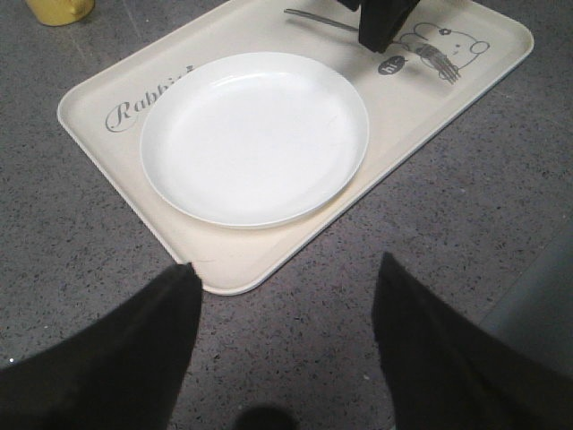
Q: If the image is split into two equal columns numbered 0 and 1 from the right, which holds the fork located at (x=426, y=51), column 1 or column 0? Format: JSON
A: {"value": "column 0"}
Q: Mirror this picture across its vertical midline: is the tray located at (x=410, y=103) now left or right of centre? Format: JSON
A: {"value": "left"}
